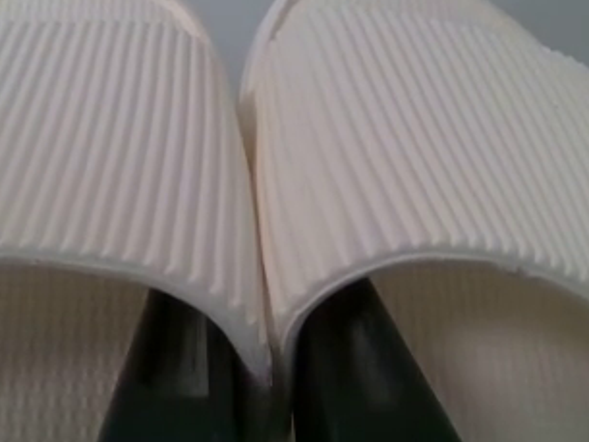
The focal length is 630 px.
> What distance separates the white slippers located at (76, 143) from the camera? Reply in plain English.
The white slippers located at (76, 143) is at a depth of 10.7 cm.
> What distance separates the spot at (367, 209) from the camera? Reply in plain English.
The spot at (367, 209) is at a depth of 10.0 cm.
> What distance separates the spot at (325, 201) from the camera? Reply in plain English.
The spot at (325, 201) is at a depth of 10.6 cm.
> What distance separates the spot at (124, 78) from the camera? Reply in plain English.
The spot at (124, 78) is at a depth of 12.5 cm.
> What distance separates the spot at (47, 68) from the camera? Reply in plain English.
The spot at (47, 68) is at a depth of 11.8 cm.
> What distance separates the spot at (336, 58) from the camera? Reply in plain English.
The spot at (336, 58) is at a depth of 14.0 cm.
